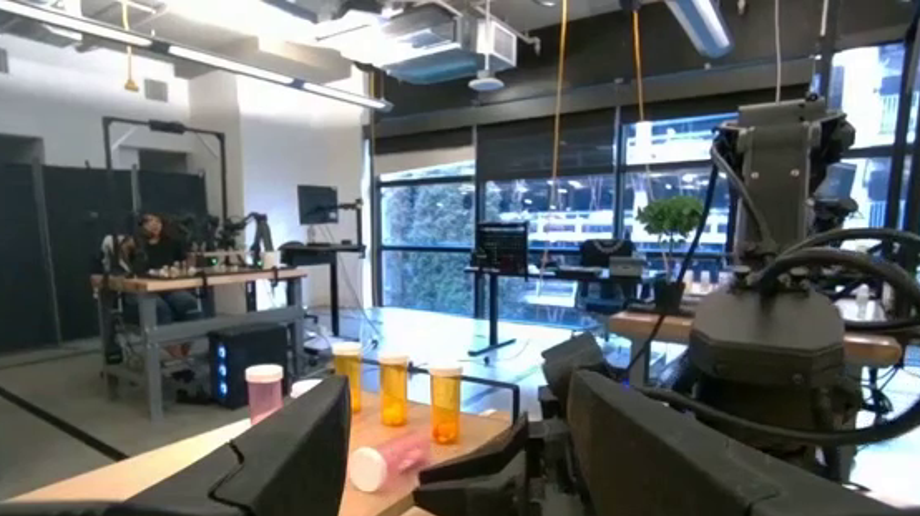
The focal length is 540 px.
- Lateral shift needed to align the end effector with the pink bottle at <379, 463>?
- 1.2 in to the left
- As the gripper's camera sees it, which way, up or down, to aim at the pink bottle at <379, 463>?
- Down
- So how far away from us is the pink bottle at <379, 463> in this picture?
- 14.3 in
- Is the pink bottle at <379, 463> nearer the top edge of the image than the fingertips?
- No
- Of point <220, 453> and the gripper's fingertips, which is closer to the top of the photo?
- The gripper's fingertips
